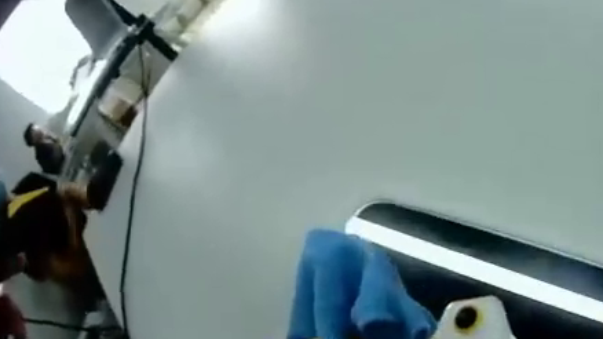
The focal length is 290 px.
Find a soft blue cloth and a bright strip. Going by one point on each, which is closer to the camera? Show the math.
Soft blue cloth: at (351, 296), depth ~ 11.3 cm
Bright strip: at (397, 241), depth ~ 14.1 cm
Comparison: 11.3 < 14.1
Closer to the camera: soft blue cloth
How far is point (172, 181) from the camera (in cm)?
27.5
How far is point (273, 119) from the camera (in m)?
0.229
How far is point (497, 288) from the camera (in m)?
0.110
